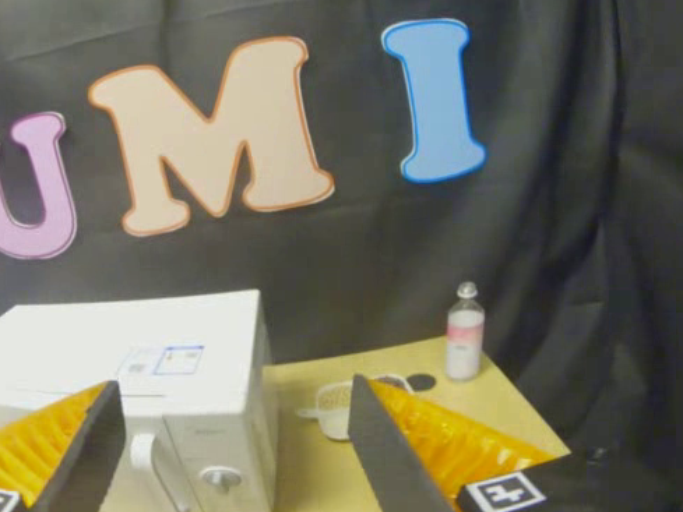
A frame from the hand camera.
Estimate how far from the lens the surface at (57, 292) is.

70.6 cm.

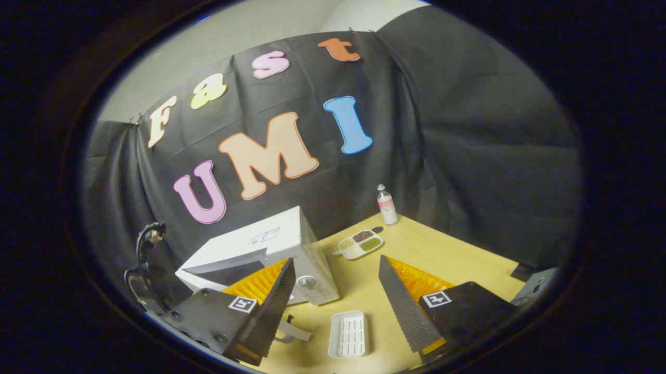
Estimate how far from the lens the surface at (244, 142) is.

58.7 cm.

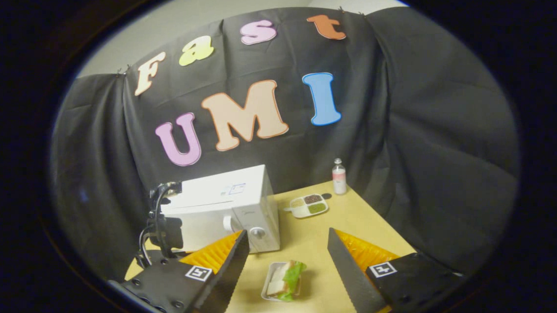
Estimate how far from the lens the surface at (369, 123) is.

73.6 cm.

